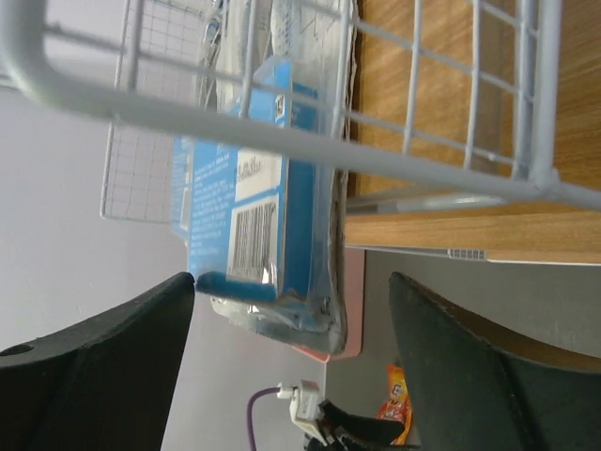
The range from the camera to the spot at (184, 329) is 13 cm.
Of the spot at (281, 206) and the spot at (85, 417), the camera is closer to the spot at (85, 417).
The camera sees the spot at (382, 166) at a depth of 5 cm.
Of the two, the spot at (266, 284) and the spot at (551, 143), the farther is the spot at (266, 284).
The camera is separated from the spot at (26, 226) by 69 cm.
